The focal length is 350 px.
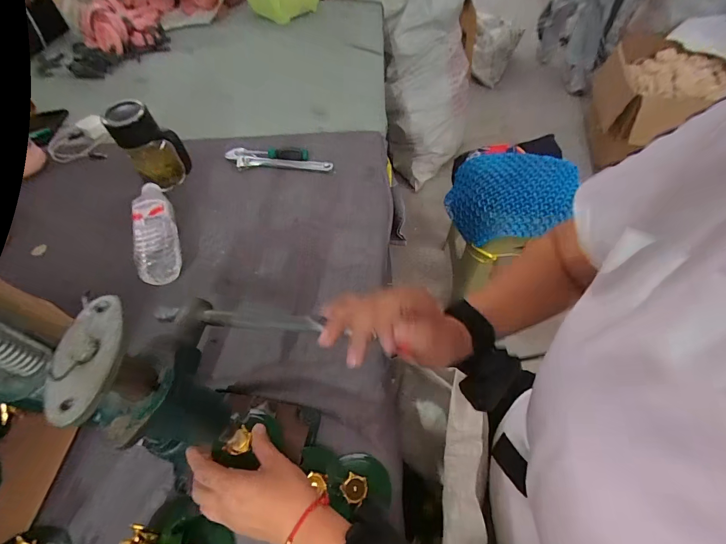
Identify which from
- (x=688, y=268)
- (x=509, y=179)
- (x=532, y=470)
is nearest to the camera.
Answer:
(x=688, y=268)

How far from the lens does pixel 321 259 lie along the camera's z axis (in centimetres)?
58.7

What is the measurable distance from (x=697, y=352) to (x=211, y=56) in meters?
1.622

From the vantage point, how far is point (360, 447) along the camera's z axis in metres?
0.425

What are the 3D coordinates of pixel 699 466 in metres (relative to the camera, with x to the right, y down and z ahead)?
(0.167, 0.097, 0.176)

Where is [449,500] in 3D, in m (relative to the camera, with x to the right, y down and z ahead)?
(0.103, 0.271, 0.421)

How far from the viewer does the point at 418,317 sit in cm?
27.1

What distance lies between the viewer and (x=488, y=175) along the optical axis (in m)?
1.020

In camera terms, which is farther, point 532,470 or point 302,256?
point 302,256

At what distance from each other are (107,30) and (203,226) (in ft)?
2.926

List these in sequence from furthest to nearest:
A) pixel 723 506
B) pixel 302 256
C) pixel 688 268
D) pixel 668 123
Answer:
1. pixel 668 123
2. pixel 302 256
3. pixel 688 268
4. pixel 723 506

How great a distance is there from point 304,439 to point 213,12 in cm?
146.4

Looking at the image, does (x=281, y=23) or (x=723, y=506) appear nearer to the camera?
(x=723, y=506)

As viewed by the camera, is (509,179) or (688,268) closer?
(688,268)

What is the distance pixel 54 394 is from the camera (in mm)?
184

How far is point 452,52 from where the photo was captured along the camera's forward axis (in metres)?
1.789

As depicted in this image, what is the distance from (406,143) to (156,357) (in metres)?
1.621

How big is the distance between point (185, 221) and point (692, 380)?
0.738 metres

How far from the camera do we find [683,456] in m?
0.184

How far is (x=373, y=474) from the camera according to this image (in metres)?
0.405

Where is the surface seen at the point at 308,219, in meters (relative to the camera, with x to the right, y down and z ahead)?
(-0.098, -0.096, 0.643)

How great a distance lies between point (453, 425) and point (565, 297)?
214mm

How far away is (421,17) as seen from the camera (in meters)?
1.455
